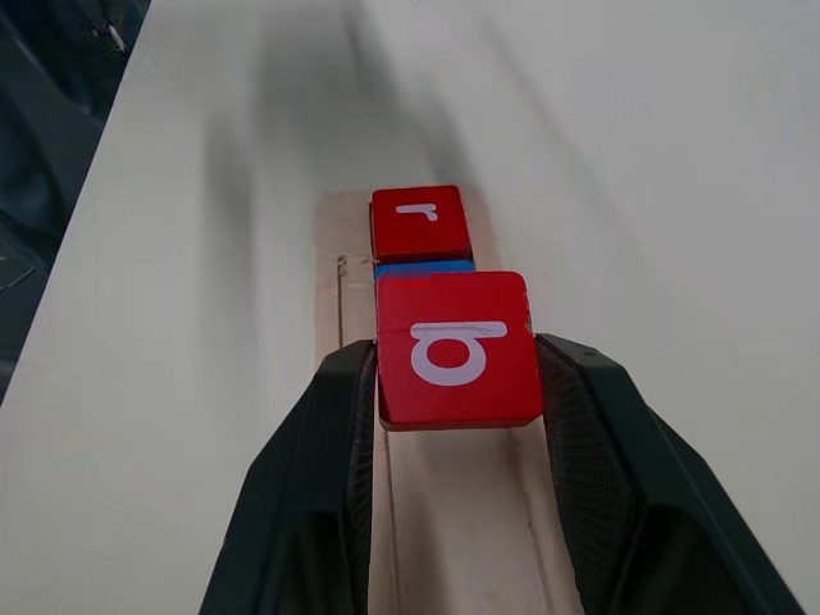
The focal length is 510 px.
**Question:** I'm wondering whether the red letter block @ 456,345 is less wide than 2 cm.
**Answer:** No.

